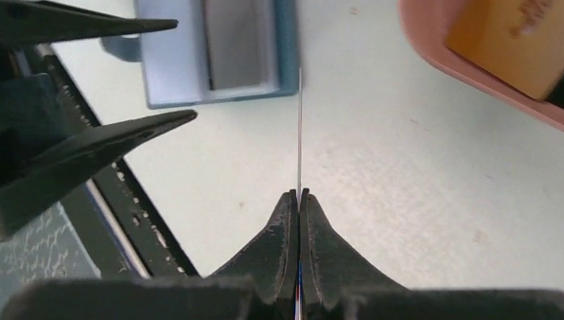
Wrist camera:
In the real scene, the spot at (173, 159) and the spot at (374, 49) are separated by 20 cm, point to point.
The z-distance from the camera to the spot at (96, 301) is 3 cm.
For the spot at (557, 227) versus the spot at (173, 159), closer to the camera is the spot at (557, 227).
